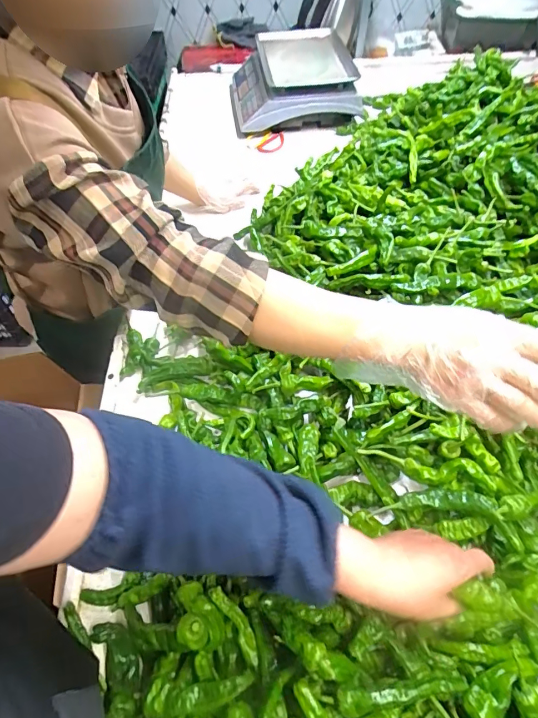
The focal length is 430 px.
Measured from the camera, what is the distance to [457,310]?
374mm

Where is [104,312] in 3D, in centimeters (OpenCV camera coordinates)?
(-26.9, -7.6, 70.6)

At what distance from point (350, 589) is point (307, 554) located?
2.44 inches

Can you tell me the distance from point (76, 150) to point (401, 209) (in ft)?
1.913

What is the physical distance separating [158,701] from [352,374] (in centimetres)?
35.7

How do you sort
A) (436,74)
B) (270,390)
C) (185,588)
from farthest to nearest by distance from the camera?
(436,74) > (270,390) > (185,588)

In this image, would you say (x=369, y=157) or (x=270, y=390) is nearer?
(x=270, y=390)

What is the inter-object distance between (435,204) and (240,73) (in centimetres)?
78.4

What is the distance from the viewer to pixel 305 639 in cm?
38.3

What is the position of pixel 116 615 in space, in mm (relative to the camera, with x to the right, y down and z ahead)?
(-181, 305, 515)

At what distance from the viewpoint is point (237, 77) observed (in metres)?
1.208

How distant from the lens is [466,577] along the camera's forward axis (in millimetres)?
397

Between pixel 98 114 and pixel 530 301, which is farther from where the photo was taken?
pixel 530 301

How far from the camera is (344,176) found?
0.846 meters

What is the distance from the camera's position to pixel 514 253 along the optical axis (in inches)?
27.36

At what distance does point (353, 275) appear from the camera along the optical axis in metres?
0.652

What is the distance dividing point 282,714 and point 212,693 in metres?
0.066

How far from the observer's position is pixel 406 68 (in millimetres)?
1319

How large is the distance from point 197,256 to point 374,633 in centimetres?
40.9

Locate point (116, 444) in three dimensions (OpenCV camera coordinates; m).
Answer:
(-0.108, 0.060, 0.307)

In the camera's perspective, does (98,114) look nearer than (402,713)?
No

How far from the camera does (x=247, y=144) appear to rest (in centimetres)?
111.0

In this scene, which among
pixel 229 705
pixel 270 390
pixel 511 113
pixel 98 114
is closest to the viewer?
pixel 229 705
